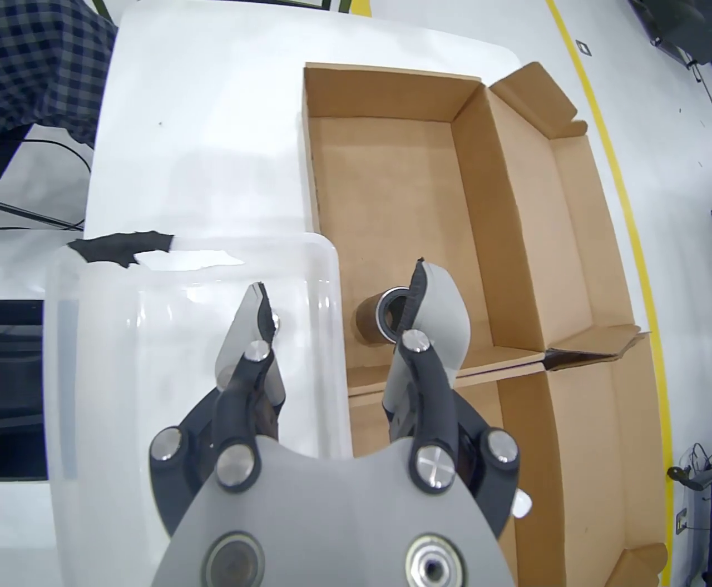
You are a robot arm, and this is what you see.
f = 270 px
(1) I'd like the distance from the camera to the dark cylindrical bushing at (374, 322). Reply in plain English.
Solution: In camera coordinates, the dark cylindrical bushing at (374, 322) has a depth of 0.228 meters.
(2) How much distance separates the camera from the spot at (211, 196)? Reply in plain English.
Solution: From the viewpoint of this photo, the spot at (211, 196) is 0.285 meters away.
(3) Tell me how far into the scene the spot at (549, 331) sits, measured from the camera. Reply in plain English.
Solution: The image puts the spot at (549, 331) at a depth of 0.260 meters.
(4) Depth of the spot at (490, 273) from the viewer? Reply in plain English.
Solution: The camera's distance to the spot at (490, 273) comes out to 0.310 meters.
